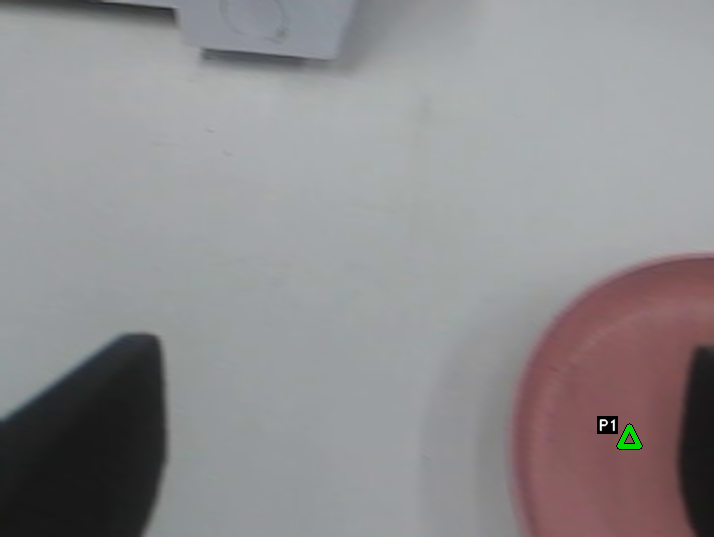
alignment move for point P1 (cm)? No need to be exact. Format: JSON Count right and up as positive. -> {"right_cm": 9, "up_cm": -17}
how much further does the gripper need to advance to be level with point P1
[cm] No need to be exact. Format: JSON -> {"answer_cm": 21}
